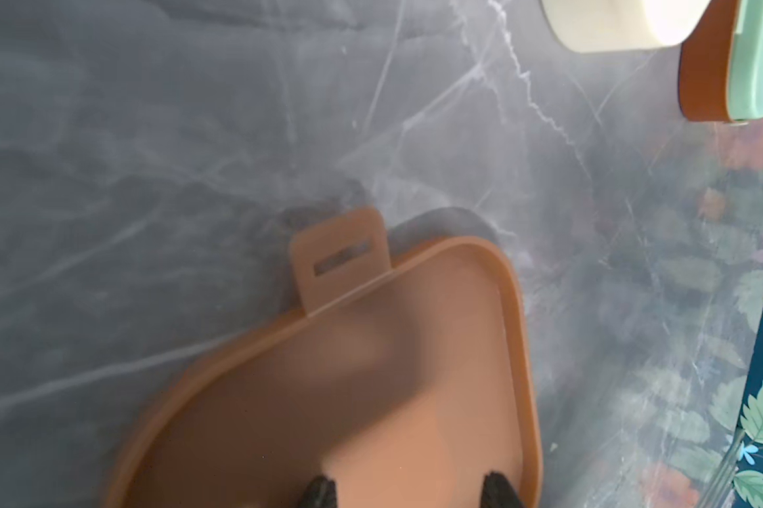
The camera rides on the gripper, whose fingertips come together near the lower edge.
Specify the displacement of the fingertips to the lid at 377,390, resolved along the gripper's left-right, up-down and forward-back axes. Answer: 9mm to the left, 12mm up, 17mm forward
